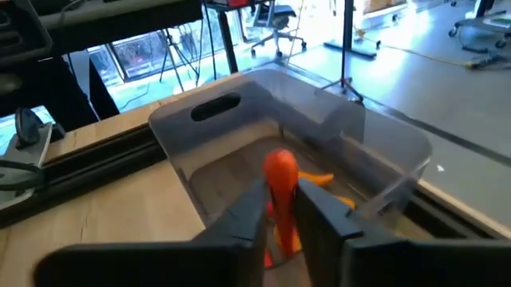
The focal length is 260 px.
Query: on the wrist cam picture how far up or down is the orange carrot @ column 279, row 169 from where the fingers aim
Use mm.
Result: Up 11 millimetres
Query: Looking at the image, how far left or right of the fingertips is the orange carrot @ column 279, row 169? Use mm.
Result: Left 3 millimetres
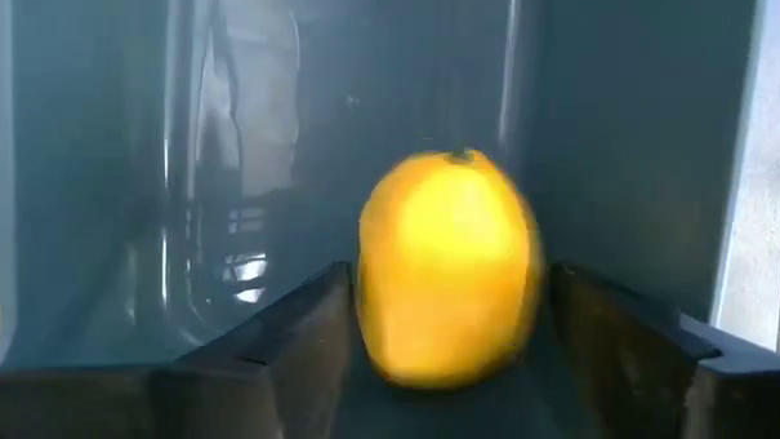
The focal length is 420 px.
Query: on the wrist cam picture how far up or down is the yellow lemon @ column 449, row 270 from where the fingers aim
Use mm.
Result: Up 7 millimetres
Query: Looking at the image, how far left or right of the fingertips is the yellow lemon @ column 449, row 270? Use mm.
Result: Left 4 millimetres
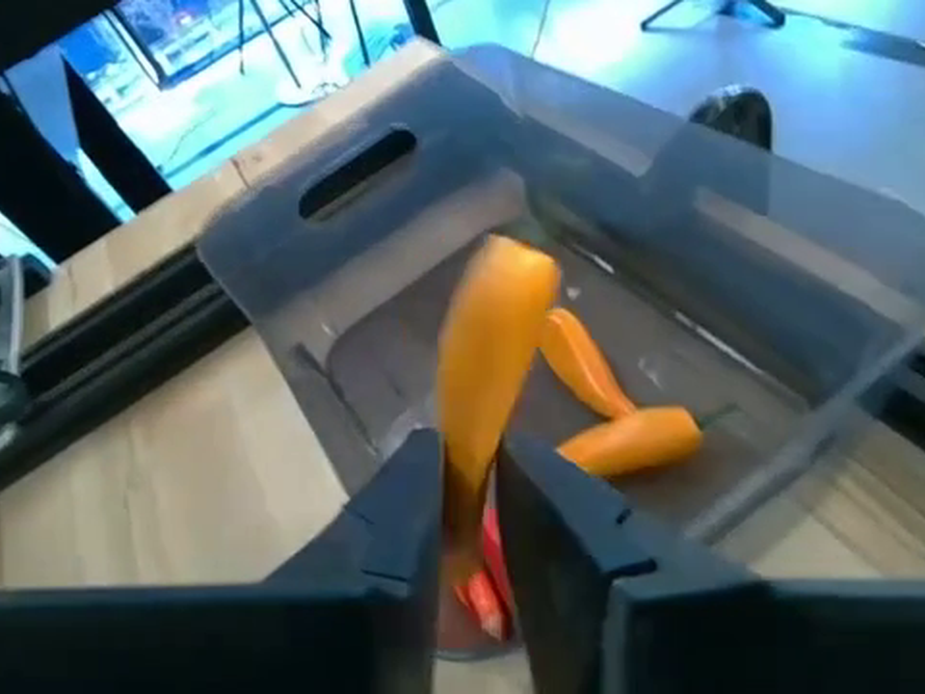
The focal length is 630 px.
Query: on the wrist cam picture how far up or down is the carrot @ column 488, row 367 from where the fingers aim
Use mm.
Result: Up 20 millimetres
